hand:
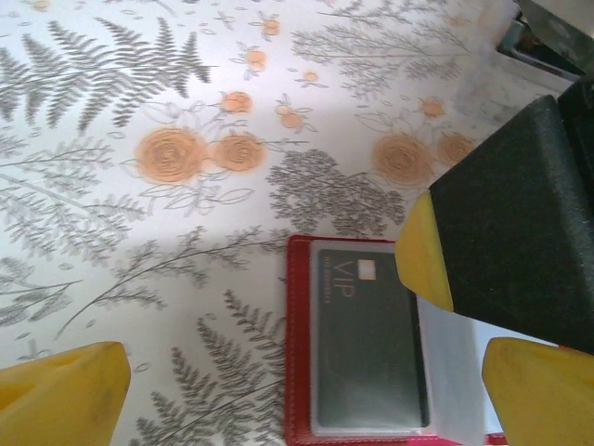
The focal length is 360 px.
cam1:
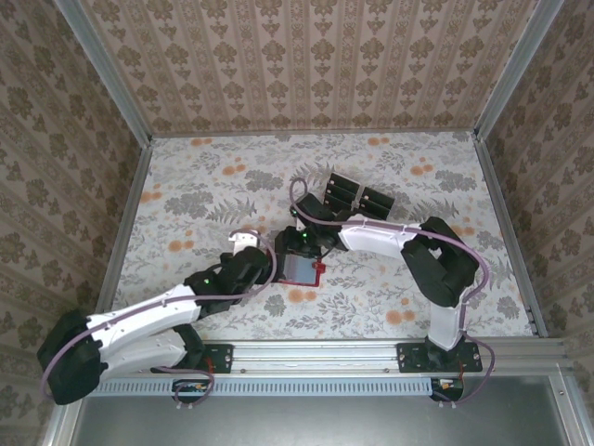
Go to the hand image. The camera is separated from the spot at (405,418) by 6.6 inches.
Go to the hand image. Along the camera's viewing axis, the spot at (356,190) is 8.9 inches out.
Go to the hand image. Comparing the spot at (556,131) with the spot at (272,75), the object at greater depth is the spot at (272,75).
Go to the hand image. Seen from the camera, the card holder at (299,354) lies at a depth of 7.0 inches.
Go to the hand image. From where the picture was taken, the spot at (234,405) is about 6.7 inches away.
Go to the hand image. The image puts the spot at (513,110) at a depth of 10.6 inches.
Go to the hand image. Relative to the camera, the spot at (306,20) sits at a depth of 11.1 inches.
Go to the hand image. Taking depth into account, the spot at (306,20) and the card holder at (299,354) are 9.7 inches apart.
